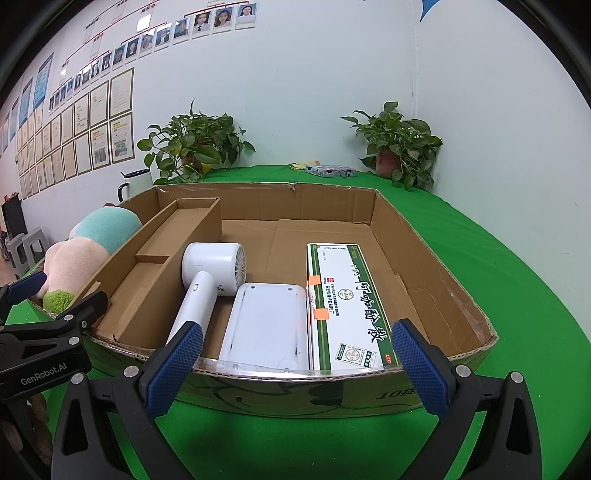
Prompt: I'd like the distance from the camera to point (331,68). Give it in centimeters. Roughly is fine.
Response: Approx. 95 cm

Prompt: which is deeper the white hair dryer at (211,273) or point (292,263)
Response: Point (292,263)

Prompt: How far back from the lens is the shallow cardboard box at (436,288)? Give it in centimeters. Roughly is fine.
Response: Approx. 20 cm

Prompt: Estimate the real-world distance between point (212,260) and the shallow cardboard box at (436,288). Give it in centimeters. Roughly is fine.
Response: Approx. 24 cm

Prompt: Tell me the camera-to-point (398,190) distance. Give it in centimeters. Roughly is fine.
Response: Approx. 86 cm

